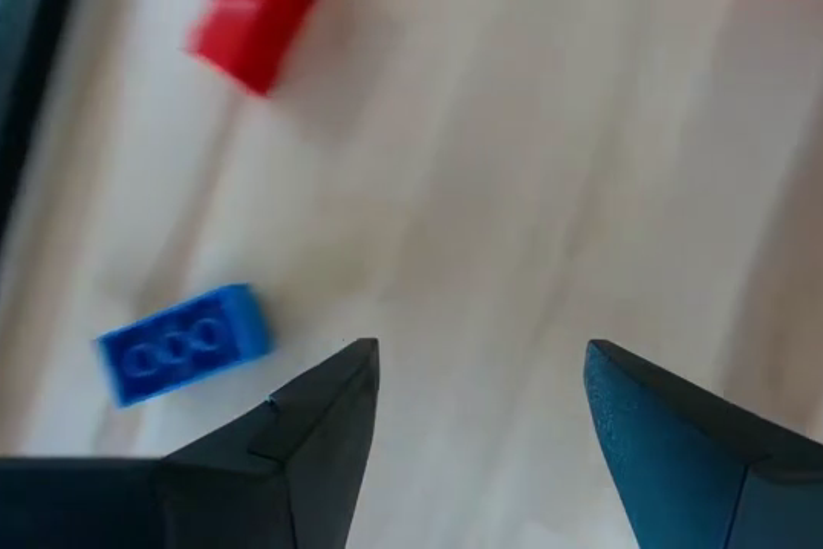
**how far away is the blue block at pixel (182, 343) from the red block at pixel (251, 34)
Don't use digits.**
thirteen centimetres

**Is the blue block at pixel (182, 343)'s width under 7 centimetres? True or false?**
true

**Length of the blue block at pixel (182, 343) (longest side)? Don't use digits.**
seven centimetres

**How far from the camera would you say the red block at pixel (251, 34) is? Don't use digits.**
nineteen centimetres

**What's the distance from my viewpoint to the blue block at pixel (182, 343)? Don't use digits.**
twenty-one centimetres

